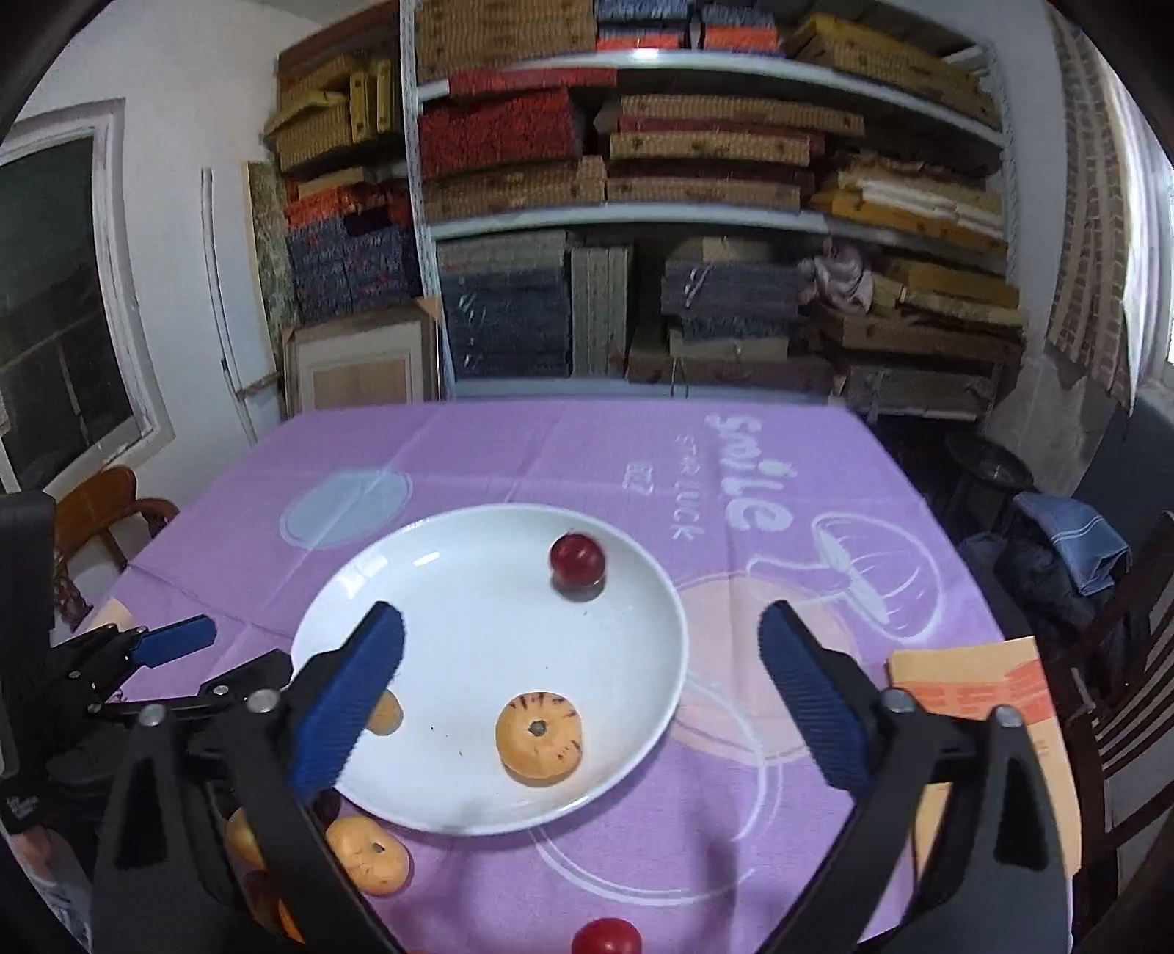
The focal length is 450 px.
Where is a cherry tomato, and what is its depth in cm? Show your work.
Position in the image: (577, 558)
Edges: (549, 560), (604, 560)
Span in the image = 604 − 549 = 55 px
Real span ≈ 3.8 cm
Distance = focal length × real span ÷ span in the image = 450 × 3.8 ÷ 55 = 31.1 cm
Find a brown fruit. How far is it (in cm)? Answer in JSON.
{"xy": [540, 730], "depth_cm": 19.7}
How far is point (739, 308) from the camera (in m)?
1.145
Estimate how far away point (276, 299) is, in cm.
128.2
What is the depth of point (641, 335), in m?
1.334
